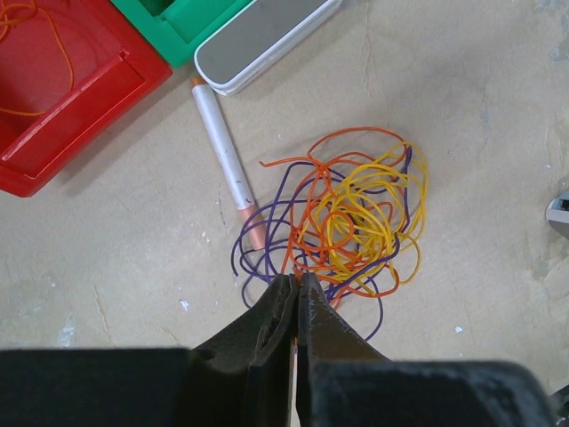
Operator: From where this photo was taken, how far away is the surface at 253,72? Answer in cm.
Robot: 24.1 centimetres
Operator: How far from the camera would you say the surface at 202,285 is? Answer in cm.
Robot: 28.4 centimetres
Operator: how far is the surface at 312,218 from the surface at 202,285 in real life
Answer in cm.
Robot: 9.4 centimetres
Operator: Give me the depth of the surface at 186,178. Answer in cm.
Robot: 27.4 centimetres
